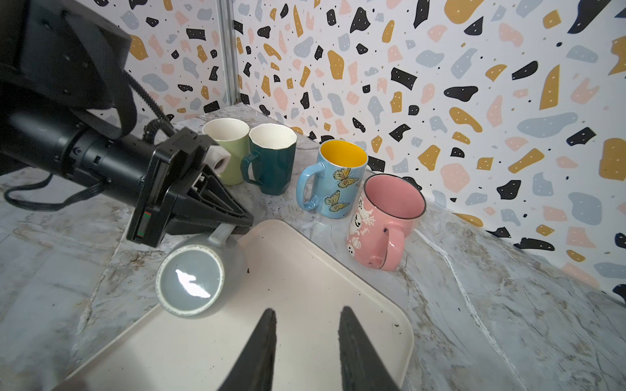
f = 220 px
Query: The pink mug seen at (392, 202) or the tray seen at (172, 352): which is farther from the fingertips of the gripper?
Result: The pink mug
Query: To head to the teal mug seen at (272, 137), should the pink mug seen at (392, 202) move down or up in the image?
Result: Up
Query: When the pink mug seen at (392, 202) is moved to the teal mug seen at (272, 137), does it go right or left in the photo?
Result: Left
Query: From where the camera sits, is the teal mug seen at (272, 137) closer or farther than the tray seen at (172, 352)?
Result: Farther
